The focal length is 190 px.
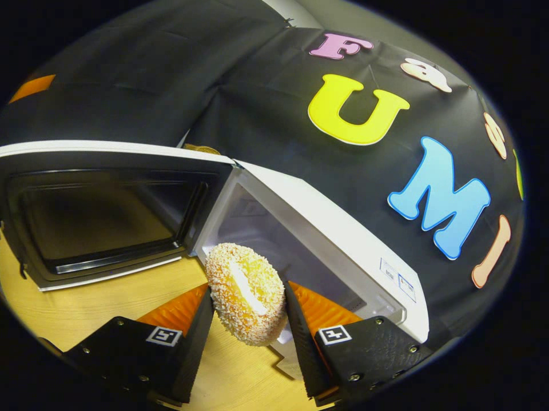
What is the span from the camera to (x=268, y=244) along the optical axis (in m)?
0.45

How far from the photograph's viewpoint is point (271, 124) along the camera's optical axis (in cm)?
66.8

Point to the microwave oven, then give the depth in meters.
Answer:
(339,252), 0.170 meters

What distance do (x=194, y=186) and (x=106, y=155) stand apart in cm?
14.2

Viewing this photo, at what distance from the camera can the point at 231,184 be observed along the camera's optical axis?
0.930 feet

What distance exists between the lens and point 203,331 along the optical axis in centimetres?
8.0

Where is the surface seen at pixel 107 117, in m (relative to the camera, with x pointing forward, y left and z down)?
(0.530, 0.824, -0.539)

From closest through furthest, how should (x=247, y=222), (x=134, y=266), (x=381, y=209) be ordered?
(x=134, y=266)
(x=247, y=222)
(x=381, y=209)

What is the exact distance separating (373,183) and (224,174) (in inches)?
17.86

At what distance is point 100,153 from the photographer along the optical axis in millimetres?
100

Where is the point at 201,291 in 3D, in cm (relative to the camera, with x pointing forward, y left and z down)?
(11.5, 5.3, 7.4)

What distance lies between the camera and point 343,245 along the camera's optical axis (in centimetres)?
18.0

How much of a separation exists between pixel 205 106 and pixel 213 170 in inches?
29.96

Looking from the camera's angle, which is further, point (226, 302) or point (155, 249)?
point (155, 249)

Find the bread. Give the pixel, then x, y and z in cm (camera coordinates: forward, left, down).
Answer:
[247, 293], at (11.1, 1.6, 6.9)

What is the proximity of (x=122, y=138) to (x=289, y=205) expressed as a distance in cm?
102.9

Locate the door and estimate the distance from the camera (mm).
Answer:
(92, 213), 124 mm

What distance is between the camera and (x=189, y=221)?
287mm

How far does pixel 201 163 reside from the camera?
21.6 cm

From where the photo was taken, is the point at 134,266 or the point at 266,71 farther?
the point at 266,71
